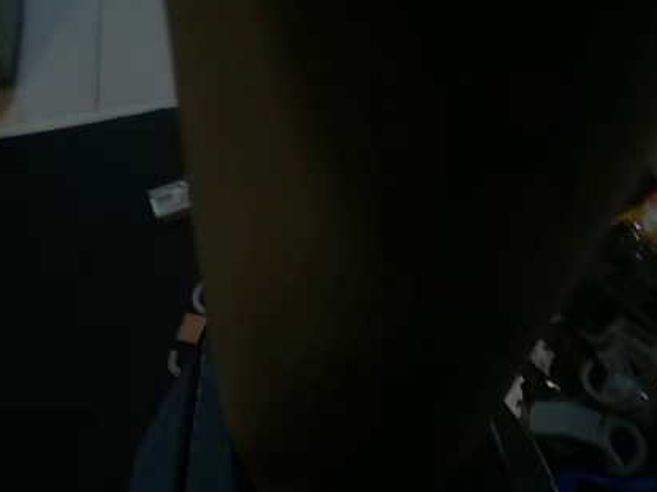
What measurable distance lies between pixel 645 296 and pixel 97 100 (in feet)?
1.81

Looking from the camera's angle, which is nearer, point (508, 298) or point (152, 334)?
point (508, 298)

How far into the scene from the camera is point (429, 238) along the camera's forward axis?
4.9cm

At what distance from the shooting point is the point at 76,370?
0.48m

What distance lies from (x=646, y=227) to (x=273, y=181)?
1.685 ft

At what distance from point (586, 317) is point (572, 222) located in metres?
0.46

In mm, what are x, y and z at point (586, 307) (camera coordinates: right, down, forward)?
(190, 46, 478)

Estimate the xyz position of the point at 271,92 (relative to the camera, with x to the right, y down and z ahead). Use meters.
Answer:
(-0.004, -0.011, 0.045)

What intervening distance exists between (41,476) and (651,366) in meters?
0.43

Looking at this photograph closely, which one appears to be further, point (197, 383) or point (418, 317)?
point (197, 383)

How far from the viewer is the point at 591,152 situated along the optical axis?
4.6 cm

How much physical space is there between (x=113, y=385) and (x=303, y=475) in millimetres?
443

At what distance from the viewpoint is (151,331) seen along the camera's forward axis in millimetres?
492

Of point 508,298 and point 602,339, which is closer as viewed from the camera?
point 508,298

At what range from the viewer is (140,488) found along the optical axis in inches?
2.55

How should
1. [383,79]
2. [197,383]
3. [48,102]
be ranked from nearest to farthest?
[383,79], [197,383], [48,102]

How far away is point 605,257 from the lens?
491 millimetres

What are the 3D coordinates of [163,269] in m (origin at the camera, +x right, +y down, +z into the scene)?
(-0.137, 0.020, 0.525)

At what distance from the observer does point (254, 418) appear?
0.06m

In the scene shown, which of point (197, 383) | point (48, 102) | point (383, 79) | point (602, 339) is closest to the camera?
point (383, 79)

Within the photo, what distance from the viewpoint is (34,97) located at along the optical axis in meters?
0.68

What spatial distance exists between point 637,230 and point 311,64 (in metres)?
0.52

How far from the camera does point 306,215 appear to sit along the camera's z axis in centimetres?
4.9
